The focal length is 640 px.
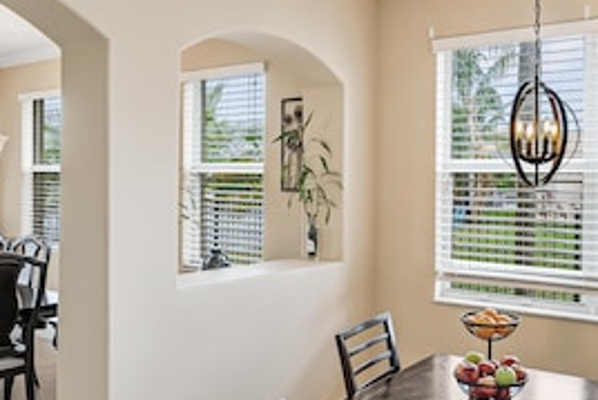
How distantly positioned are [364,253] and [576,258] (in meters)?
1.31

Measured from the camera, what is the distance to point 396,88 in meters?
3.91

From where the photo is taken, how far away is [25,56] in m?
7.02

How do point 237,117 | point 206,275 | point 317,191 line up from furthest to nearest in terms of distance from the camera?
point 237,117 → point 317,191 → point 206,275

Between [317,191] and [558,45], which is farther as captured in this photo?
[317,191]

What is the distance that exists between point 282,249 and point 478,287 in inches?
52.1

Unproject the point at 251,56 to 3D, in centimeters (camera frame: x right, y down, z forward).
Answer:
(-32, -106, 479)

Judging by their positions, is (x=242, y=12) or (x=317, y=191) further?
(x=317, y=191)

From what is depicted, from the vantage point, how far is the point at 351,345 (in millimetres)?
3921

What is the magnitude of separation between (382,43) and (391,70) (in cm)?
20

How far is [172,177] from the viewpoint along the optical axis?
2.93 metres

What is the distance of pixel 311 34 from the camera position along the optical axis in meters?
3.55

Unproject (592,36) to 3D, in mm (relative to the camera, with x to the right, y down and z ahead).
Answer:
(1551, -861, 3105)

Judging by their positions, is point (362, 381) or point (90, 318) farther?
point (362, 381)

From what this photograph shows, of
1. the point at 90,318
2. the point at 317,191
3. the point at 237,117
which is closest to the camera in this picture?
the point at 90,318

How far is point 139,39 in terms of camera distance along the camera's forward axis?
2761mm

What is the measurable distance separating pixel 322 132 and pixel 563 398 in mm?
2154

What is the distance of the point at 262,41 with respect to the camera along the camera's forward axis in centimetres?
350

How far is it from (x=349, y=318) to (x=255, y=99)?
5.97ft

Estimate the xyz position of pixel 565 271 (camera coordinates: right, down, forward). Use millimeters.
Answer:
(1455, 392, 3298)

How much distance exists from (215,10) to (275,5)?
0.41m

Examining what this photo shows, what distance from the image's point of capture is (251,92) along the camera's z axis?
16.0 feet

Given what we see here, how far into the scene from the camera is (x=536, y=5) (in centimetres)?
299
